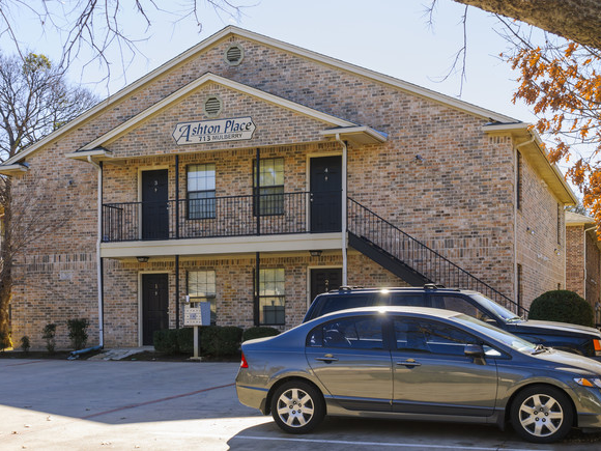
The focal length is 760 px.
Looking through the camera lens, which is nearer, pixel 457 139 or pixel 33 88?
pixel 457 139

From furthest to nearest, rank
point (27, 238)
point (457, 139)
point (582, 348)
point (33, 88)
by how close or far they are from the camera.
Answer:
point (33, 88)
point (27, 238)
point (457, 139)
point (582, 348)

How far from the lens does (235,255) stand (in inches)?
813

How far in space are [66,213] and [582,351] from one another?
53.7 ft

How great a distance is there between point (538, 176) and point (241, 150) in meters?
9.32

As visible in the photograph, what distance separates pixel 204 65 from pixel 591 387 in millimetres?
16840

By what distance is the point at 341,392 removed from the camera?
8.51 metres

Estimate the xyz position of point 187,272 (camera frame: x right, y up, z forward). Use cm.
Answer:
(-325, -133, 2160)

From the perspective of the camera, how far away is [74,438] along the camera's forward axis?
8.82 meters

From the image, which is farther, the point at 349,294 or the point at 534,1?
the point at 349,294

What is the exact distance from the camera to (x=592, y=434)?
8.18 meters

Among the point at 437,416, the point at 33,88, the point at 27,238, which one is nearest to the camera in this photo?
the point at 437,416

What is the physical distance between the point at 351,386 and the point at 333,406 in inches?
13.4

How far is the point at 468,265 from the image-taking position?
18644 millimetres

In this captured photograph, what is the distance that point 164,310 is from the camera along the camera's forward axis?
71.4 ft

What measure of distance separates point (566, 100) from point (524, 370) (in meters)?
6.77

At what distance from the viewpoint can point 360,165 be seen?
19873 mm

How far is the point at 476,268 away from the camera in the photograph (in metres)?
18.6

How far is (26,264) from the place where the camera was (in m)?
23.1

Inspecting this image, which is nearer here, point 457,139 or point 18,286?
point 457,139

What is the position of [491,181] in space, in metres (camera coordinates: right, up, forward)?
(4.69, 1.07, 18.60)

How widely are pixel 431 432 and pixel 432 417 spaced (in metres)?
0.48

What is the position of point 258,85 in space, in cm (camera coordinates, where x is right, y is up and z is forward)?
(-119, 397, 2144)
